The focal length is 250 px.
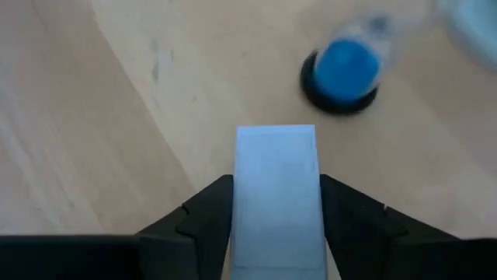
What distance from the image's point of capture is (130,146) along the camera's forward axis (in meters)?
0.132

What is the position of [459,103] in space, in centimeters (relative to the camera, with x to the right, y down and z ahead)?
(12.8, -2.3, 15.3)

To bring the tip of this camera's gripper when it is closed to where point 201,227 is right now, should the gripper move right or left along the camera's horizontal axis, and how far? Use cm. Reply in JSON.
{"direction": "left", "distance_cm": 2.3}

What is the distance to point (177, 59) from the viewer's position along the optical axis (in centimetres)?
15.0

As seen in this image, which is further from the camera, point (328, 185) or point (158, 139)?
point (158, 139)

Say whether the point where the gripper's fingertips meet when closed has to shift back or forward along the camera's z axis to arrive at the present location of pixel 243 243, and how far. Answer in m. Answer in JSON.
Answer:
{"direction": "back", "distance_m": 0.018}

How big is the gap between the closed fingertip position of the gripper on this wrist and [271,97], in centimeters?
5.8

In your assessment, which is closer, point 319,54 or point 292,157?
point 292,157

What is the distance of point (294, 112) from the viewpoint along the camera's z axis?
144mm

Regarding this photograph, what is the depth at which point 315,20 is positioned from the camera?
165 mm

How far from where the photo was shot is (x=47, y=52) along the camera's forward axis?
0.478 feet

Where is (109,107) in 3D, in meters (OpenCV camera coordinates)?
(-0.078, -0.018, 0.138)

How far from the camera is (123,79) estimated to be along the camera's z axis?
14.4 cm

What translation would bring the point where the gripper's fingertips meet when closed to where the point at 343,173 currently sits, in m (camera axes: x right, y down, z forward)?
(0.040, -0.001, 0.026)

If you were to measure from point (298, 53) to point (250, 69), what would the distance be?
3.2cm

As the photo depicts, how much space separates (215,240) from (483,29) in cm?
20.5

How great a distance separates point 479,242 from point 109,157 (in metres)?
0.141

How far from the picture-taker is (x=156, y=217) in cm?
12.3

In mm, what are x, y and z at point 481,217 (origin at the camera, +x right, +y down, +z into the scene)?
(123, 41, 133)

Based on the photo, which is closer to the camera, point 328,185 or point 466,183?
point 328,185

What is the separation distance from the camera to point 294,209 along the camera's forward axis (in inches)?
3.70

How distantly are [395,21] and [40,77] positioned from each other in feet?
0.735

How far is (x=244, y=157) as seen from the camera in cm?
10.3

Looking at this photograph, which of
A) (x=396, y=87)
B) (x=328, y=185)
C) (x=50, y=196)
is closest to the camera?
(x=328, y=185)

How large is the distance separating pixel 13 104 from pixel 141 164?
7.9cm

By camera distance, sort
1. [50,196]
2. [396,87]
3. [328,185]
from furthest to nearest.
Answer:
[396,87]
[50,196]
[328,185]

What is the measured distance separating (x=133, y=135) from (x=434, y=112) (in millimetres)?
175
